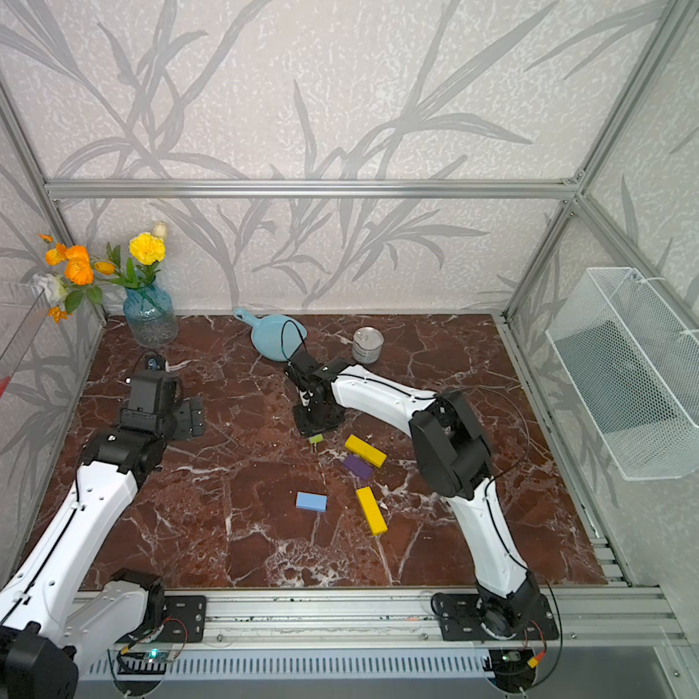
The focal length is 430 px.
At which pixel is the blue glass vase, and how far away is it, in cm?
(151, 314), 107.4 cm
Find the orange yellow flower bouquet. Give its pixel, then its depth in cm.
(83, 278), 80.9 cm
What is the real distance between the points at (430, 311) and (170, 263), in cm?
75.3
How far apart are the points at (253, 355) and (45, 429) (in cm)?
52.6
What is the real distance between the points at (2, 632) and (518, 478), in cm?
92.8
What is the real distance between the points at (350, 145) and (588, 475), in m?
0.902
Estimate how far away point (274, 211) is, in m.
1.034
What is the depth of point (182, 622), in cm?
74.3
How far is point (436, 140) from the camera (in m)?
0.907
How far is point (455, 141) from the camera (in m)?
0.908
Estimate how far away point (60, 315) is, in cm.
93.7
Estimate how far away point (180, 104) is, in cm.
84.7
